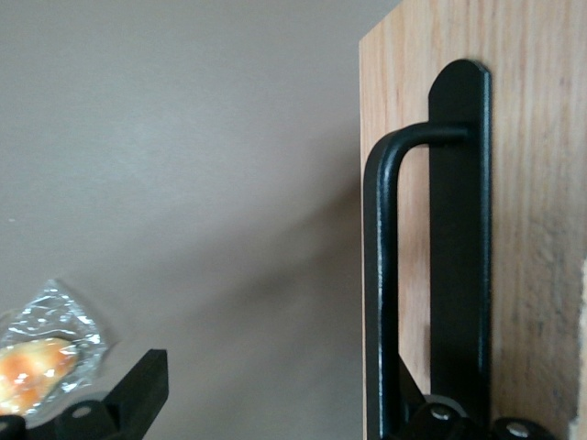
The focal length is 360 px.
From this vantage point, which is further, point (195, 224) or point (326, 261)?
point (326, 261)

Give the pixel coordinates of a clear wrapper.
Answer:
[37, 362]

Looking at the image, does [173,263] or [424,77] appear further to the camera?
[173,263]

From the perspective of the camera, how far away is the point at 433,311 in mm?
136

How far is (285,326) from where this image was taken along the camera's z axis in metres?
0.369

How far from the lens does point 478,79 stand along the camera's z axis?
11.0 centimetres

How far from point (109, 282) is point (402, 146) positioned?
30.8cm

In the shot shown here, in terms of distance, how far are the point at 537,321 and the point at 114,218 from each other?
1.063 feet

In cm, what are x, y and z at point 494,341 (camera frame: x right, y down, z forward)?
(6.3, 3.7, 11.2)

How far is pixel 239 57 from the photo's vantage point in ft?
1.095

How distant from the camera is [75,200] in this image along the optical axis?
0.313 m

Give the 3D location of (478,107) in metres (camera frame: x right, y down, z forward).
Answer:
(0.057, -0.037, 0.111)

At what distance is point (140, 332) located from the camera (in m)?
0.335

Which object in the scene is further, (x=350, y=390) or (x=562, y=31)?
(x=350, y=390)

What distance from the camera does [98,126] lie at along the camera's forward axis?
312 mm

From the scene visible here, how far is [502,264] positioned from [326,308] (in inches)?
11.11

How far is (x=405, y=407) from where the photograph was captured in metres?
0.110

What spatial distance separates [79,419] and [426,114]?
152 mm
